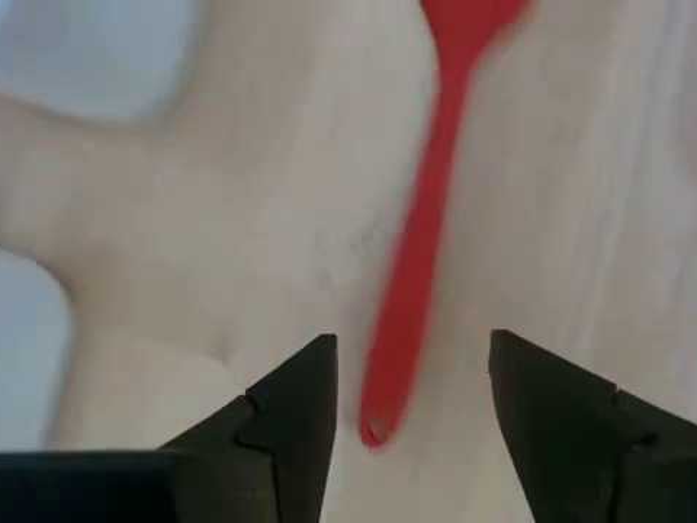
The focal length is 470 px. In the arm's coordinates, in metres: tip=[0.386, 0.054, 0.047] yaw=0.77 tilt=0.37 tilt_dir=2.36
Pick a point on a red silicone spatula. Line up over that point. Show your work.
Red silicone spatula: at (401, 321)
Going straight down, the gripper lands at: (396, 323)
Gap right in the picture: about 0.001 m
Gap up in the picture: about 0.001 m
Picture right, in the arm's axes = (cos(yaw), sin(yaw)) = (cos(0.77), sin(0.77)) = (0.718, 0.696)
Picture up, in the arm's axes = (-sin(yaw), cos(yaw)) = (-0.696, 0.718)
Move = gap right * picture right + gap up * picture up = 0.001 * (0.718, 0.696) + 0.001 * (-0.696, 0.718) = (0.000, 0.001) m
Target = tip + move = (0.386, 0.054) + (0.000, 0.001) = (0.386, 0.055) m
Length of the move = sqrt(0.000^2 + 0.001^2) = 0.001 m
Already lined up (within 0.02 m)? 0.001 < 0.02, so yes
